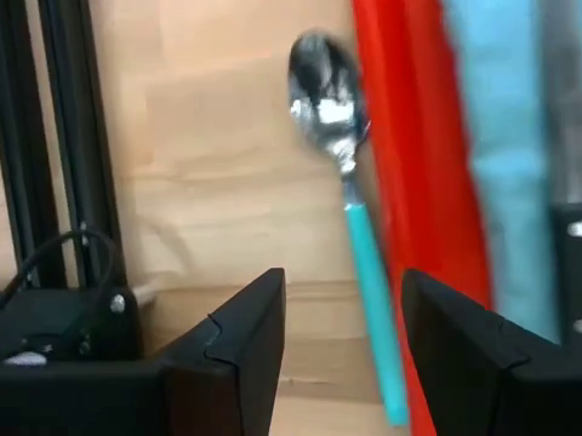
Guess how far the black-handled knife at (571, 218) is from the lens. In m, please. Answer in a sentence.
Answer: The distance between the lens and the black-handled knife at (571, 218) is 0.156 m.
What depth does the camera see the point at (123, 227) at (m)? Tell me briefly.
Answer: The point at (123, 227) sits 0.259 m from the camera.
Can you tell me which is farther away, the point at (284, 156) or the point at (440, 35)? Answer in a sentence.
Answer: In terms of distance to the camera, between the point at (284, 156) and the point at (440, 35) the larger belongs to the point at (284, 156).
